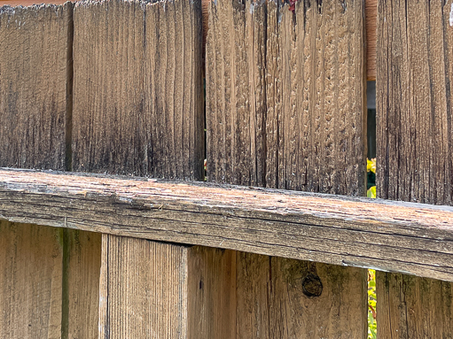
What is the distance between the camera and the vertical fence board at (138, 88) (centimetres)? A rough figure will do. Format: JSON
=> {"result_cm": 101}
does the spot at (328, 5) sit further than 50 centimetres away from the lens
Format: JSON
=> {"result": true}
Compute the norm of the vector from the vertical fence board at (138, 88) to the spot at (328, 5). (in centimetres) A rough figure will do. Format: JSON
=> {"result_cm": 22}
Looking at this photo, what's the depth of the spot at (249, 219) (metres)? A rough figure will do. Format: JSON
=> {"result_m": 0.88}
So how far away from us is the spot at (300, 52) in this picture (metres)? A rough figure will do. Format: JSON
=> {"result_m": 0.92}
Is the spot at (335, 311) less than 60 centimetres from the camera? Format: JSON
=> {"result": false}
